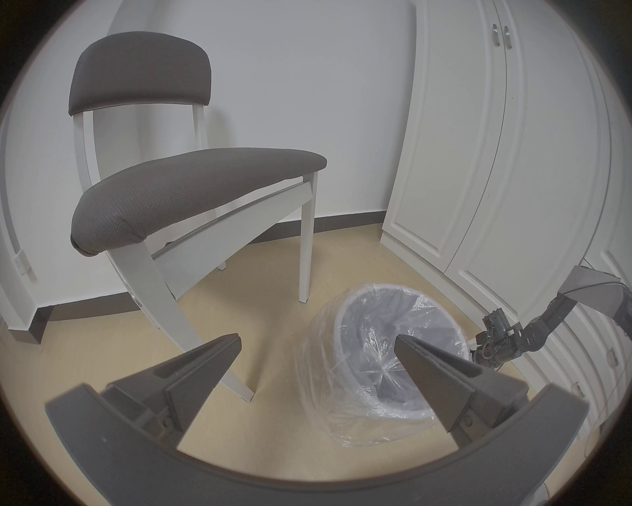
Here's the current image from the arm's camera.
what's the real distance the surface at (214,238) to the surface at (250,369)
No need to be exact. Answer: About 0.39 metres
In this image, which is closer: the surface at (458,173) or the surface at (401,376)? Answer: The surface at (401,376)
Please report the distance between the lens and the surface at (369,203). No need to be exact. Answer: About 1.02 metres
